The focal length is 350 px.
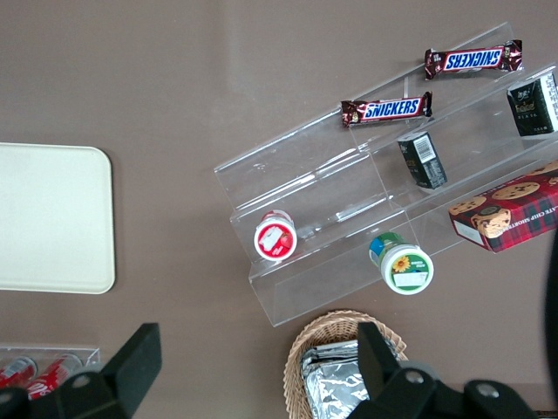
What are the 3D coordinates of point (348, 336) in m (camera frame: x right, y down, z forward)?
(0.113, 0.228, 0.611)

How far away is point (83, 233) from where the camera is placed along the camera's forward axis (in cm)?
58.9

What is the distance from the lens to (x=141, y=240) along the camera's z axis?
23.15 inches

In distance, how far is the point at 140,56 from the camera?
0.537 meters

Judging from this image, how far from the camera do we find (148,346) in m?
0.127

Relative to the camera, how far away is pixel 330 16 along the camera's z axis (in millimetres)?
520

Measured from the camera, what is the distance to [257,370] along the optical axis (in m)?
0.623

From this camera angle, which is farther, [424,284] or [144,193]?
[144,193]

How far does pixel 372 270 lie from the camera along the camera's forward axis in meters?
0.503

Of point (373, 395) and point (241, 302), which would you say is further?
point (241, 302)

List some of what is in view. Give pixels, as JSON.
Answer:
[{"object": "cream-beige tray", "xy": [51, 217]}]

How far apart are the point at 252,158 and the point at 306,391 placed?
387mm

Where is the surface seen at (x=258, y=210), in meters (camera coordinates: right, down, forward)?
(-0.041, 0.006, 0.556)

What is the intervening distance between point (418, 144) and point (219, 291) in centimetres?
39.7

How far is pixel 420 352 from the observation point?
24.52 inches

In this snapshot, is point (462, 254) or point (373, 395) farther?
point (462, 254)

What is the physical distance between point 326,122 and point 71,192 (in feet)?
1.423

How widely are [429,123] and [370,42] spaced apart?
0.151 m
